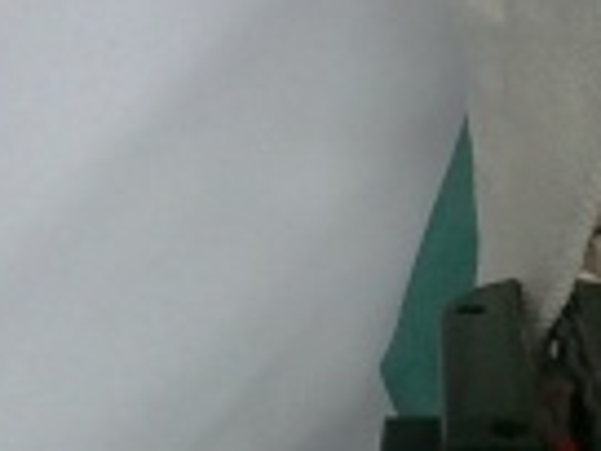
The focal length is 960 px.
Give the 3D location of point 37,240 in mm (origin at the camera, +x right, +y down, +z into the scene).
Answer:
(-49, 4, 195)

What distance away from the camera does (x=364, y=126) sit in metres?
0.179

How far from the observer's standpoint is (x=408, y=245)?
0.548 feet

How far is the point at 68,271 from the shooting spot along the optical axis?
190mm

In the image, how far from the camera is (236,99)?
0.191 meters

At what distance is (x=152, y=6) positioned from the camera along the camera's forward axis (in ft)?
0.677

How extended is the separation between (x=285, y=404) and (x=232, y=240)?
3.3 centimetres

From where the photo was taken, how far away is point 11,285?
7.60 inches

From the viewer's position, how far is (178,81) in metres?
0.197

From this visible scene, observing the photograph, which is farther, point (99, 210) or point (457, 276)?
point (99, 210)

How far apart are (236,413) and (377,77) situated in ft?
0.218

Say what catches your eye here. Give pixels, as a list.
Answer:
- cream fabric (576, 72)

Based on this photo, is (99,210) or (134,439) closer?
(134,439)

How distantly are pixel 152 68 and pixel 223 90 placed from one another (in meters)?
0.017

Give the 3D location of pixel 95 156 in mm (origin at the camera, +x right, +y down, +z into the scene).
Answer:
(-39, -13, 197)

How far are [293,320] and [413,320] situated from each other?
0.033 meters

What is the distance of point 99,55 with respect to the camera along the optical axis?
0.206 metres

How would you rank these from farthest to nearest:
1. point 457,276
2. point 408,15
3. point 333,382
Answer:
point 408,15, point 333,382, point 457,276
